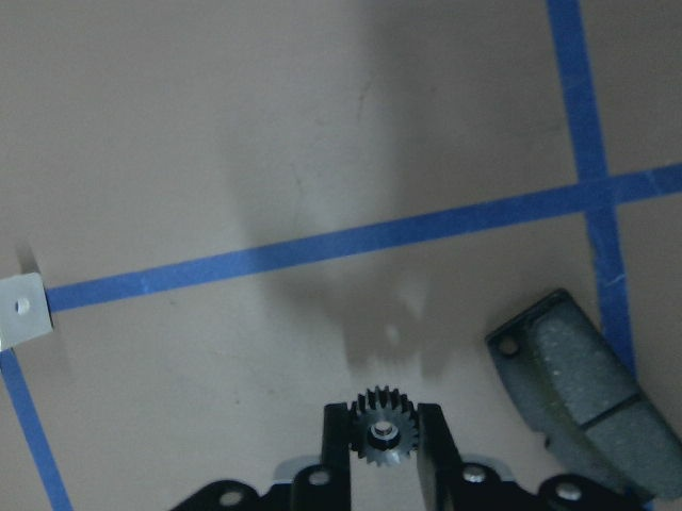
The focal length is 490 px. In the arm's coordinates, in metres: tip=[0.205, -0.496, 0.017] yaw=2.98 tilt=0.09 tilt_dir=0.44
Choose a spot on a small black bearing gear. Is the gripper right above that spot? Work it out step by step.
Small black bearing gear: at (384, 434)
Spot straight below the gripper: (382, 434)
Offset right in the picture ~ 0.001 m
Offset up in the picture ~ 0.007 m
Picture right, in the arm's axes = (cos(yaw), sin(yaw)) = (cos(2.98), sin(2.98)) = (-0.987, 0.161)
Picture up, in the arm's axes = (-sin(yaw), cos(yaw)) = (-0.161, -0.987)
Move = offset right * picture right + offset up * picture up = 0.001 * (-0.987, 0.161) + 0.007 * (-0.161, -0.987) = (-0.002, -0.007) m
New position = tip + move = (0.205, -0.496) + (-0.002, -0.007) = (0.203, -0.503) m
Distance to move = sqrt((-0.002)**2 + (-0.007)**2) = 0.007 m
Lined up (within 0.02 m)? 0.007 < 0.02, so yes
